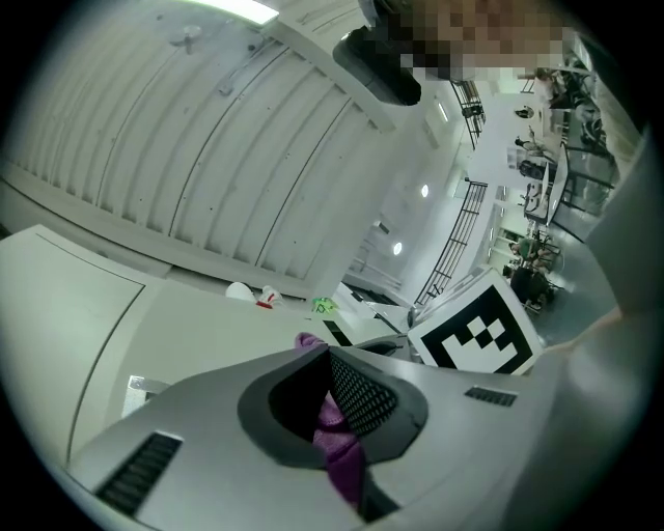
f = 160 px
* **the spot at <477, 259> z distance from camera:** 3.90 m
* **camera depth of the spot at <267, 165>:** 1.00 m
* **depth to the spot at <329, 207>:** 1.38 m
